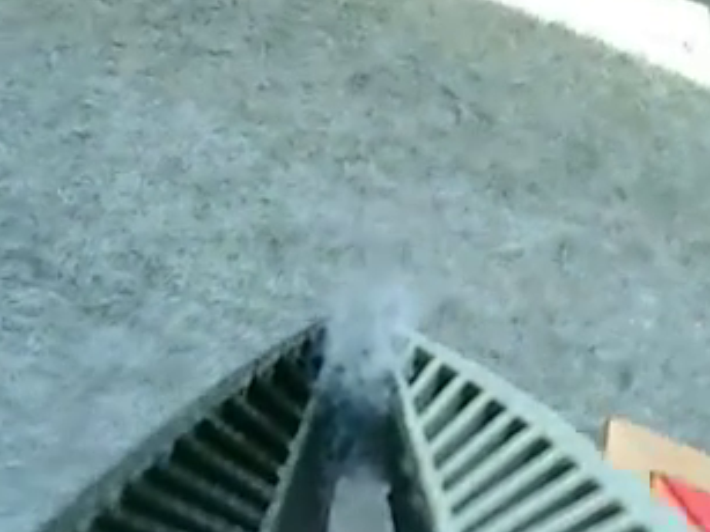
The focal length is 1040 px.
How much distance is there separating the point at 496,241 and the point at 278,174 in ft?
0.18

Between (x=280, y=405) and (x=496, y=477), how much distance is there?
26 millimetres

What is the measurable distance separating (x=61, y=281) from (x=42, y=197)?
0.068 ft

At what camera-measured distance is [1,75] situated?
23.9cm

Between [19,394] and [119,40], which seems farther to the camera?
[119,40]

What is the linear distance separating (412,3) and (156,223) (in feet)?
0.36

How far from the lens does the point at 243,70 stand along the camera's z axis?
26.1cm

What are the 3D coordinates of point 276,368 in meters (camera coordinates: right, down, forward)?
(-0.009, 0.012, 0.121)

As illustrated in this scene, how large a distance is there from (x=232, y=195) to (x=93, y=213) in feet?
0.10

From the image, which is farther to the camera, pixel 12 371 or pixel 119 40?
pixel 119 40

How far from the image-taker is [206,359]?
0.704ft

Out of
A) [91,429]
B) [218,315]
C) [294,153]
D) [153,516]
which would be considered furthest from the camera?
[294,153]

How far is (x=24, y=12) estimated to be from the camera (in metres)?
0.25

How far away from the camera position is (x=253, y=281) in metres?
0.23

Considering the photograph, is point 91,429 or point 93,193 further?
point 93,193

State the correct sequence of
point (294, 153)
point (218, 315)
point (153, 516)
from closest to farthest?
1. point (153, 516)
2. point (218, 315)
3. point (294, 153)

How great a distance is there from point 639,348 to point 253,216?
0.10 metres

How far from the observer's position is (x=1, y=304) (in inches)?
8.24

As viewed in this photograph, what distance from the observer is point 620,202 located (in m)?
0.27

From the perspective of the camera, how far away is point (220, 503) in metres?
0.10

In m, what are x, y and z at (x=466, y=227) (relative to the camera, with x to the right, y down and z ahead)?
(0.027, -0.009, 0.253)

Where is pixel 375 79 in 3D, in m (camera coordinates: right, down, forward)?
(0.005, -0.049, 0.272)

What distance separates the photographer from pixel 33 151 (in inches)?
9.08
